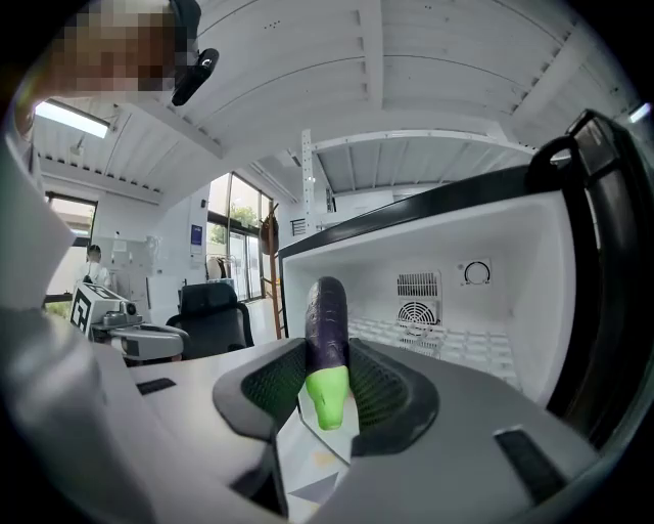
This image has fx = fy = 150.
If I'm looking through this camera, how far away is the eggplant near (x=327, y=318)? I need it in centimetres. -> Approximately 12 centimetres.
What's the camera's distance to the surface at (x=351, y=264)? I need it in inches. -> Depth: 16 inches.
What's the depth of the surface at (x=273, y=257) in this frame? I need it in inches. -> Depth: 40 inches.
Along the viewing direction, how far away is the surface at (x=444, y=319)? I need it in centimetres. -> About 25 centimetres.
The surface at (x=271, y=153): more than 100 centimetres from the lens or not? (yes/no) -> Yes
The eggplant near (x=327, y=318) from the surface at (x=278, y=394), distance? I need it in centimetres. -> About 6 centimetres.
